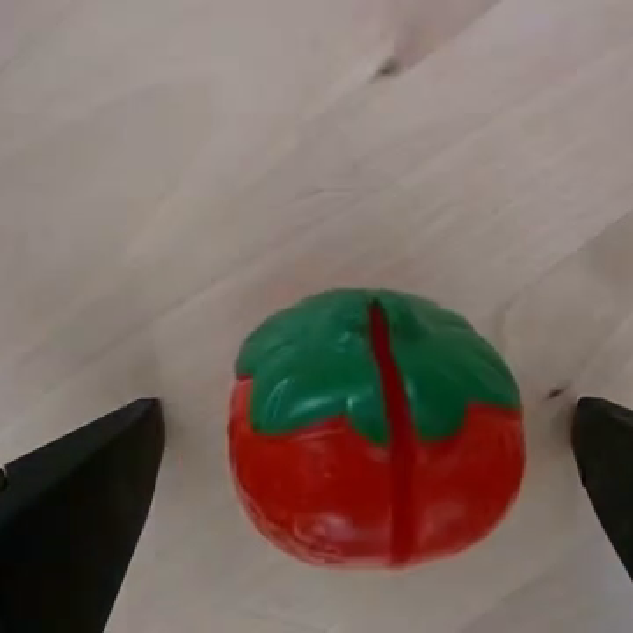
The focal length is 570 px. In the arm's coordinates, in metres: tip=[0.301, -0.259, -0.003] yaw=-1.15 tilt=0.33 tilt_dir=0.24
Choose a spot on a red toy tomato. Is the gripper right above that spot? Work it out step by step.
Red toy tomato: pixel (375, 428)
Going straight down, the gripper lands at: (353, 421)
Error right in the image ≈ -0.003 m
Error up in the image ≈ 0.007 m
Image right, in the arm's axes = (cos(yaw), sin(yaw)) = (cos(-1.15), sin(-1.15)) = (0.408, -0.913)
Image up, in the arm's axes = (-sin(yaw), cos(yaw)) = (0.913, 0.408)
Move = error right × image right + error up × image up = -0.003 × (0.408, -0.913) + 0.007 × (0.913, 0.408) = (0.005, 0.006) m
Goal = tip + move = (0.301, -0.259) + (0.005, 0.006) = (0.306, -0.253) m
Distance to move = √(0.005² + 0.006²) = 0.008 m
Lined up (within 0.02 m)? 0.008 < 0.02, so yes
